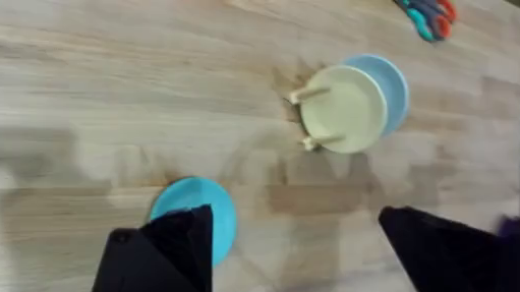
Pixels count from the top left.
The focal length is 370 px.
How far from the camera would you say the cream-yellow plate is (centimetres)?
~47.1 cm
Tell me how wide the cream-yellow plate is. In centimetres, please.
~11.1 cm
